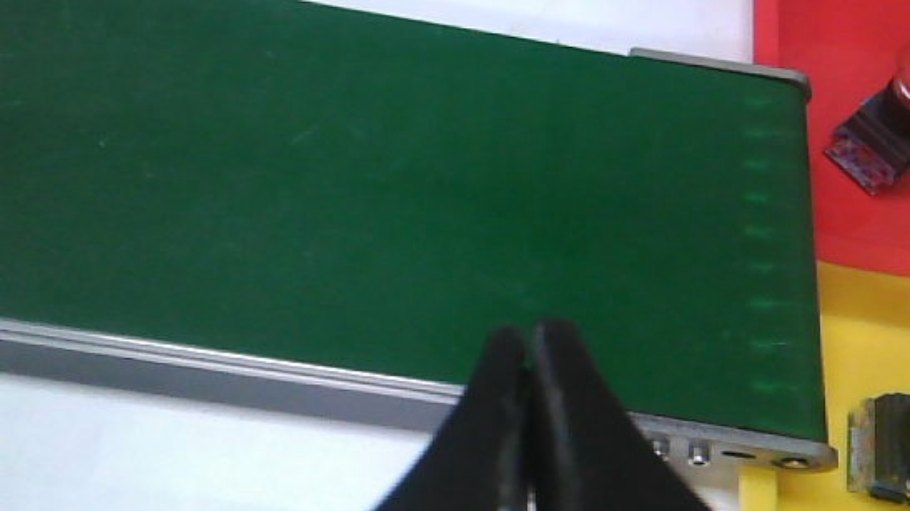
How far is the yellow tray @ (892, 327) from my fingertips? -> 30.0 centimetres
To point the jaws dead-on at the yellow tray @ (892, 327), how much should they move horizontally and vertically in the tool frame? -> right: 15.8 centimetres, then down: 12.6 centimetres
